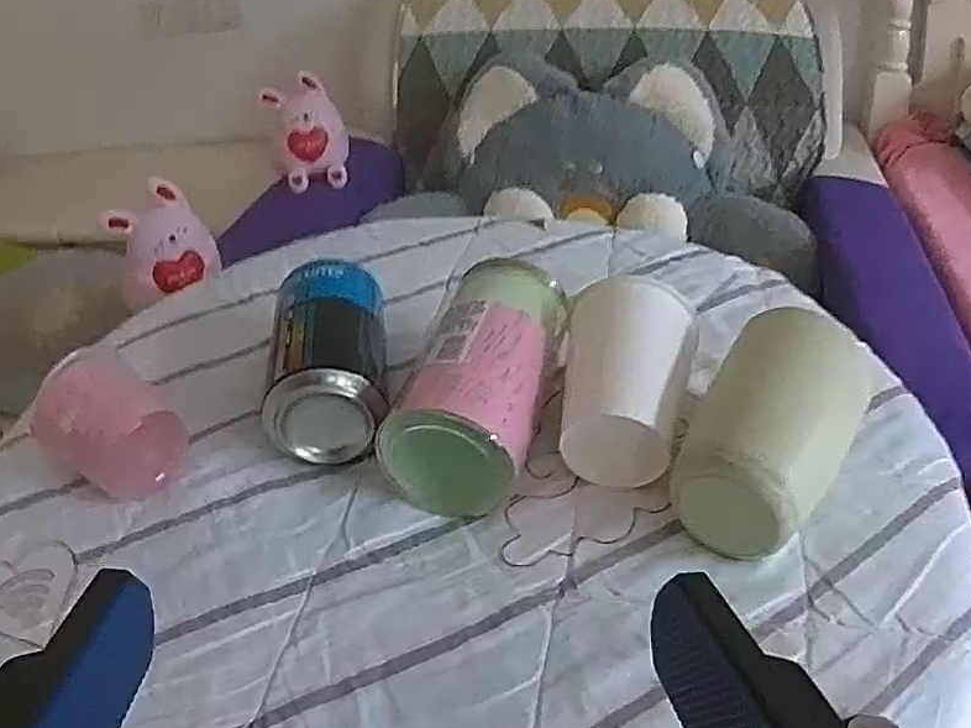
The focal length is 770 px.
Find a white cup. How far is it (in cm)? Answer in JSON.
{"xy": [629, 365], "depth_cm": 33.5}
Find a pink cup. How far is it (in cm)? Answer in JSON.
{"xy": [100, 420], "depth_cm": 36.2}
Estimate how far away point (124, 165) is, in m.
1.561
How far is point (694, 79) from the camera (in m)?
0.924
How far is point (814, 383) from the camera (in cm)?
29.5
